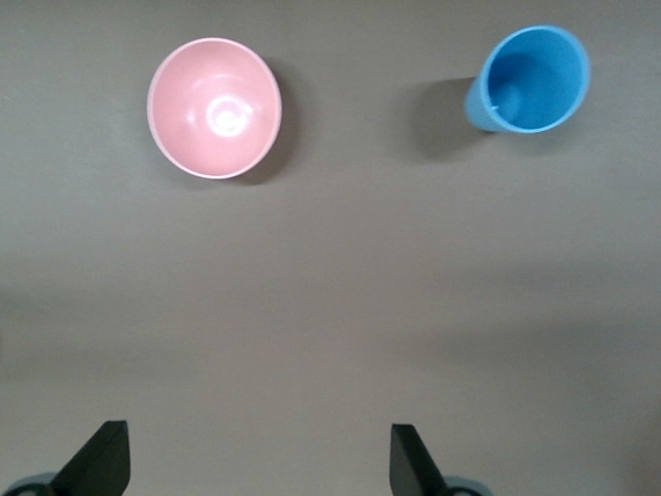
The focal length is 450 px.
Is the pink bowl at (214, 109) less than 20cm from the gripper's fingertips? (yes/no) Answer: no
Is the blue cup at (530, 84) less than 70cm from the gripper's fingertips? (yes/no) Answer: yes
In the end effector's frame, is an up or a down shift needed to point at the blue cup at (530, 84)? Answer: up
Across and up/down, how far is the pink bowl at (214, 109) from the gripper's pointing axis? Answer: left 7.3cm, up 19.8cm
